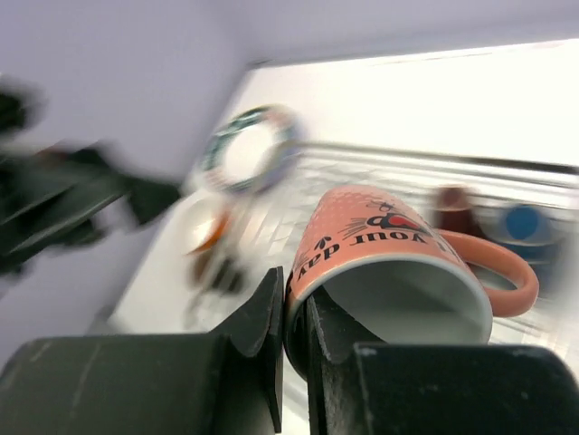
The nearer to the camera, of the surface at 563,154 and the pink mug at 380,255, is the pink mug at 380,255.
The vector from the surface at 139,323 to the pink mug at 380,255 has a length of 72.3 cm.
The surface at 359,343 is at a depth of 3.4 cm.
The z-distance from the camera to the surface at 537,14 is 49.5 cm.
